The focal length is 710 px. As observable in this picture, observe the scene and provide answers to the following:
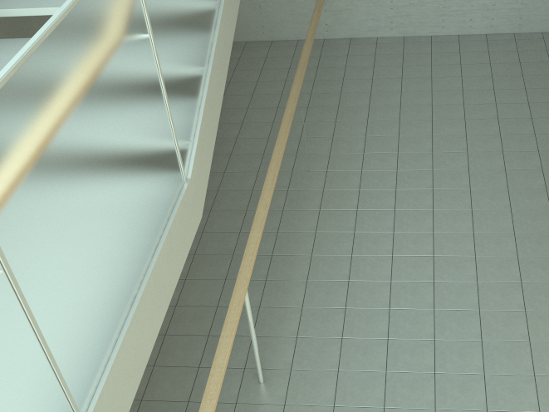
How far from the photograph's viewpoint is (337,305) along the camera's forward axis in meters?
5.21

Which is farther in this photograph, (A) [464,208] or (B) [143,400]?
(A) [464,208]

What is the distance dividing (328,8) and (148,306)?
6980 millimetres

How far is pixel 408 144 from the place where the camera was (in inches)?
280

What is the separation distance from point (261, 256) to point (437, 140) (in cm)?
233

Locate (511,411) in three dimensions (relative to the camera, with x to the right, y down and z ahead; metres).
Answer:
(1.47, 1.24, 4.17)

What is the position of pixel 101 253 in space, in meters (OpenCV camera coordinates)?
(-0.61, 0.17, 2.57)

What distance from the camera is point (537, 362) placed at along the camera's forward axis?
449cm

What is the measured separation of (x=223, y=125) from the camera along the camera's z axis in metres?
7.81

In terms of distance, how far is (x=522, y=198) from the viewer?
20.1ft

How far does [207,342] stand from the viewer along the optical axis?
5.02 metres

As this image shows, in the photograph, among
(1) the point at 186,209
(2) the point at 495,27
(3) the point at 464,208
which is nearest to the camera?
(1) the point at 186,209

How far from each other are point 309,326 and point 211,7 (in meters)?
2.12

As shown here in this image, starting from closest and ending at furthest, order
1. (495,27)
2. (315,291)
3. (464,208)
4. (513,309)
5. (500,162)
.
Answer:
(513,309)
(315,291)
(464,208)
(500,162)
(495,27)

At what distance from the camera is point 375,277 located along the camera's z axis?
17.9 ft

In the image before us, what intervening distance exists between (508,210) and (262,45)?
4493 mm

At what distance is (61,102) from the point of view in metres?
2.37

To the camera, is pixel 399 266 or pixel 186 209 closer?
pixel 186 209

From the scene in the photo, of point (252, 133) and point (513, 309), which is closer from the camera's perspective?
point (513, 309)

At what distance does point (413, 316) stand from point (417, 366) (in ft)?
1.67

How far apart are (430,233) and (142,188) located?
337 cm

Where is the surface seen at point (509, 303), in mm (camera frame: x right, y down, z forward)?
(1697, 677, 5022)

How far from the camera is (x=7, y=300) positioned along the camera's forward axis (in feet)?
6.42
